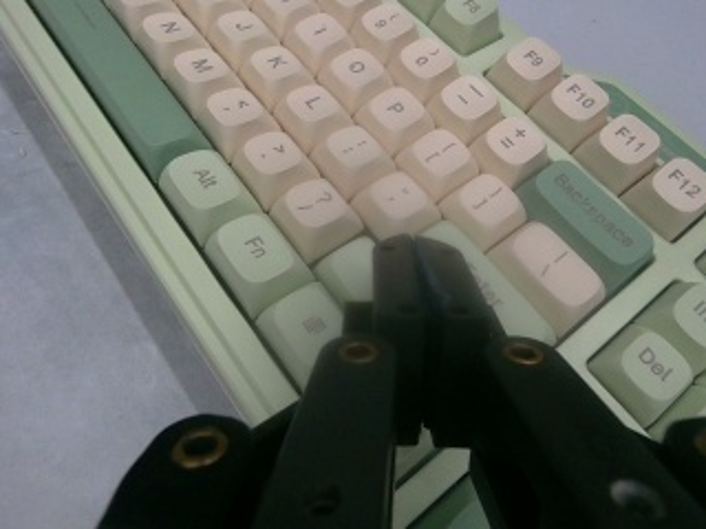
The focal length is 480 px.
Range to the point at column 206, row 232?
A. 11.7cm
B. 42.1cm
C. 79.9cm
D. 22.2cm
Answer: A. 11.7cm
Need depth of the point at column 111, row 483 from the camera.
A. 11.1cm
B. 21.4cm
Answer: A. 11.1cm
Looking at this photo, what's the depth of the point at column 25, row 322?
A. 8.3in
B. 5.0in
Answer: B. 5.0in
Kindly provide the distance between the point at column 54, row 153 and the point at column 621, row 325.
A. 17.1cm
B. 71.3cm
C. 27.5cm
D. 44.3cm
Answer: A. 17.1cm
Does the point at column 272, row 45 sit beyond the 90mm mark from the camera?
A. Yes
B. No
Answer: A. Yes
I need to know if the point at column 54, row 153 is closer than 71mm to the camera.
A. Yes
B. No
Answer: B. No
